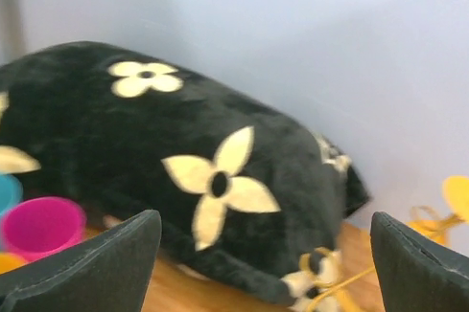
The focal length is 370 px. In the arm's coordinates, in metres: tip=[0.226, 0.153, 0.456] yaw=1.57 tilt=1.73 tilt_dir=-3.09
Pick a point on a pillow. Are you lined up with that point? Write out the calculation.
Pillow: at (122, 131)
Spot straight below the gripper: below the image
Error right in the image ≈ -0.148 m
Error up in the image ≈ 0.326 m
Image right, in the arm's axes = (cos(yaw), sin(yaw)) = (cos(1.57), sin(1.57)) = (0.001, 1.000)
Image up, in the arm's axes = (-sin(yaw), cos(yaw)) = (-1.000, 0.001)
Move = error right × image right + error up × image up = -0.148 × (0.001, 1.000) + 0.326 × (-1.000, 0.001) = (-0.326, -0.148) m
Target = tip + move = (0.226, 0.153) + (-0.326, -0.148) = (-0.100, 0.005) m
Distance to move = √((-0.326)² + (-0.148)²) = 0.358 m
Lined up (within 0.02 m)? 0.358 ≥ 0.02, so no
